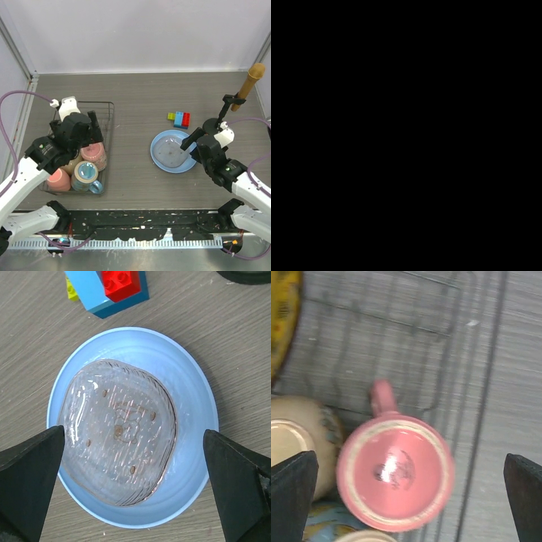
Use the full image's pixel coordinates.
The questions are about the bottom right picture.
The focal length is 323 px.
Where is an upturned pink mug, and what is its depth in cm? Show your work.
Position in the image: (396, 474)
Edge pixels: (354, 431), (437, 514)
Span in pixels = √((437 − 354)² + (514 − 431)²) = 117 px
Actual span ≈ 8.5 cm
Depth = focal length × actual span / span in pixels = 323 × 8.5 / 117 = 23.5 cm
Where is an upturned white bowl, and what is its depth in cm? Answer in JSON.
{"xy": [280, 446], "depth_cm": 27.1}
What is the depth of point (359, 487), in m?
0.229
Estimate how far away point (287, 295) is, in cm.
31.4
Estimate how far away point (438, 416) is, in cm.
38.5
